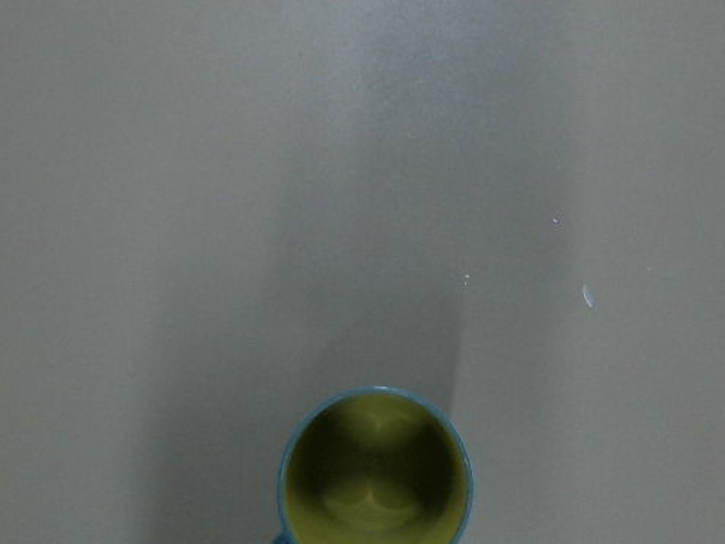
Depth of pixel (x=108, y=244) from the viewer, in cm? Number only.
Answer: 41.0
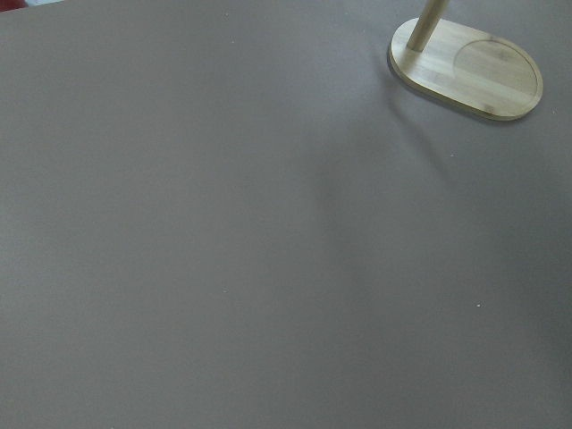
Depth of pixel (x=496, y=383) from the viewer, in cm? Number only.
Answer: 43.4
